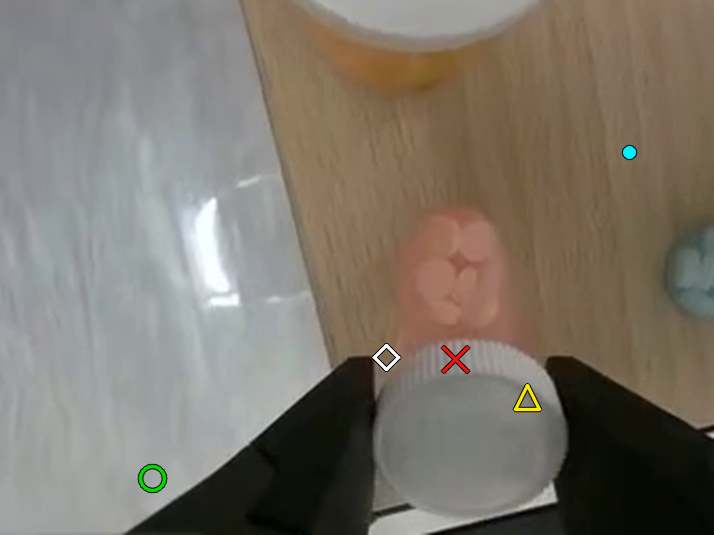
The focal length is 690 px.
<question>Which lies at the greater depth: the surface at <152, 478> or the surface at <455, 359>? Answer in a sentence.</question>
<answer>In this photo, of the surface at <152, 478> and the surface at <455, 359>, the more distant one is the surface at <152, 478>.</answer>
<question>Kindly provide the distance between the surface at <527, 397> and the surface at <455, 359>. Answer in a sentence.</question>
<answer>Between the surface at <527, 397> and the surface at <455, 359>, the distance is 0.4 inches.</answer>
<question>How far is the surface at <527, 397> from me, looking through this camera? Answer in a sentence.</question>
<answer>In this image, the depth of the surface at <527, 397> is roughly 3.7 inches.</answer>
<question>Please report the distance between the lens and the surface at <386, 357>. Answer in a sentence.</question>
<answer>The photo places the surface at <386, 357> at a depth of 6.5 inches.</answer>
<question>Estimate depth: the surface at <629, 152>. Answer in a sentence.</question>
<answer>From where the picture was taken, the surface at <629, 152> is about 6.3 inches away.</answer>
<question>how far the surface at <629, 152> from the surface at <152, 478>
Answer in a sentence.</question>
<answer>The segment joining the surface at <629, 152> and the surface at <152, 478> has a length of 10.0 inches.</answer>
